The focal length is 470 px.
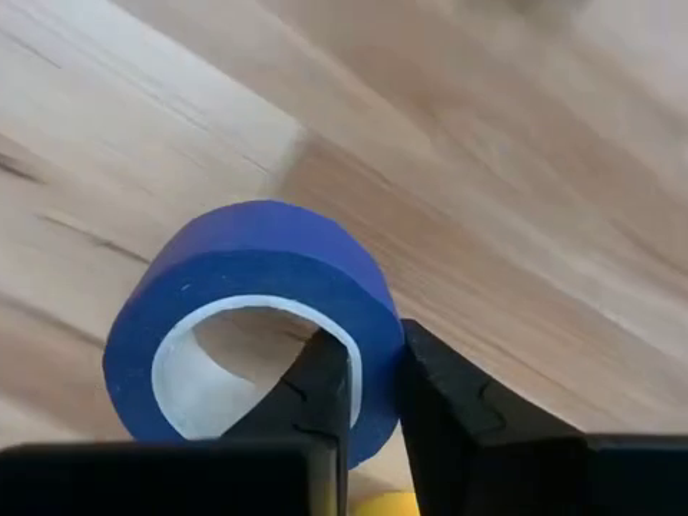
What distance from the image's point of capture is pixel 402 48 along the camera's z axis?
0.109 m

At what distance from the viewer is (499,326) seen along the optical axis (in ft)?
0.446

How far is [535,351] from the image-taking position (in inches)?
5.45

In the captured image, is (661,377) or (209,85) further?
(661,377)

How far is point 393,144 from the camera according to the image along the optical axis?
4.64 inches

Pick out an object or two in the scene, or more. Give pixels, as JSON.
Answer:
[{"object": "dark blue tape roll", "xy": [254, 307]}]

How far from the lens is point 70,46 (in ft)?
0.370

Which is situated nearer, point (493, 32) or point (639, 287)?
point (493, 32)

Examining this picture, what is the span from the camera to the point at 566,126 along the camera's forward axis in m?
0.114

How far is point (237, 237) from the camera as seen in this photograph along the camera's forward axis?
0.293 ft

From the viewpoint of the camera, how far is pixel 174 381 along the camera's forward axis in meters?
0.107

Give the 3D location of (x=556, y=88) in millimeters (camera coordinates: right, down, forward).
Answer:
(51, -40, 111)

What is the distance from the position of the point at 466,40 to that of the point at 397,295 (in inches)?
2.67

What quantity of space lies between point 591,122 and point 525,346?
0.210ft

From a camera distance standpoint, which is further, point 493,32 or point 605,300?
point 605,300

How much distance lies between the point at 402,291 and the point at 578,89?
6.7cm

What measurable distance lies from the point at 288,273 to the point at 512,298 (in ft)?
0.245

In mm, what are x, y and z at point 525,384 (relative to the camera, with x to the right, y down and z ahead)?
(55, 39, 143)
